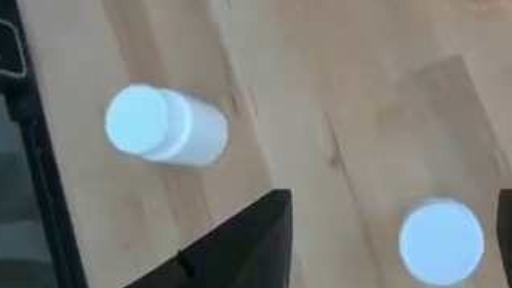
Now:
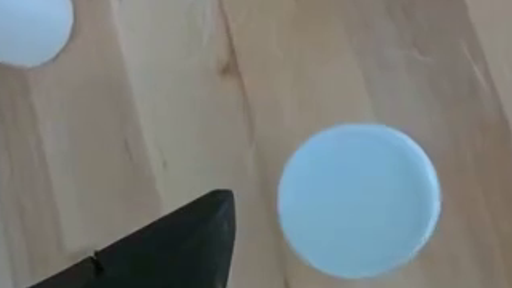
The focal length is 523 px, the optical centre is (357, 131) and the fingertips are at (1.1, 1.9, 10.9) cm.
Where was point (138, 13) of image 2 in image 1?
[272, 126]
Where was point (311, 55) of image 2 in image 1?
[389, 148]
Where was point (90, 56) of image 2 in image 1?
[241, 157]
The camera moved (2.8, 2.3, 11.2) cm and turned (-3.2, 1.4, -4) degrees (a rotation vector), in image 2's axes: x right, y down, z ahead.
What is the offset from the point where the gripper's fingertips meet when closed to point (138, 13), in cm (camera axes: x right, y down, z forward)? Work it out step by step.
Match in image 1: (272, 126)
Lens distortion: small
Without the rotation = (272, 126) rotated by (3.2, -1.4, 4) degrees = (260, 90)
Shift in x = 260 − 138 = 122 px
Pixels from centre = 260 − 357 = -97 px
Depth = (focal length × move right − pixels from centre × move ahead) / shift = (523 × 2.8 − (-97) × 11.2) / 122 = (1464.4 − (-1086.4)) / 122 = 2550.8 / 122 = 20.9 cm
Right of the camera = (x − centre x) × depth / focal length = (138 − 357) × 20.9 / 523 = -8.8 cm
Down from the camera = (y − centre y) × depth / focal length = (13 − 131) × 20.9 / 523 = -4.7 cm
Offset = (right, down, depth) − fingertips = (-8.8, -4.7, 20.9) − (1.1, 1.9, 10.9) = (-9.9, -6.6, 10.0) cm
Between the fingers? no
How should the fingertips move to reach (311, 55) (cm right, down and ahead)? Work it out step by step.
Match in image 1: (389, 148)
Lens distortion: small
Without the rotation = (389, 148) rotated by (3.2, -1.4, 4) degrees = (376, 121)
Shift in y = 121 − 55 = 66 px
Pixels from centre = 121 − 131 = -10 px
Depth = (focal length × move down − pixels from centre × move ahead) / shift = (523 × 2.3 − (-10) × 11.2) / 66 = (1202.9 − (-112)) / 66 = 1314.9 / 66 = 19.9 cm
Right of the camera = (x − centre x) × depth / focal length = (311 − 357) × 19.9 / 523 = -1.8 cm
Down from the camera = (y − centre y) × depth / focal length = (55 − 131) × 19.9 / 523 = -2.9 cm
Offset = (right, down, depth) − fingertips = (-1.8, -2.9, 19.9) − (1.1, 1.9, 10.9) = (-2.9, -4.8, 9.0) cm
Between the fingers? no
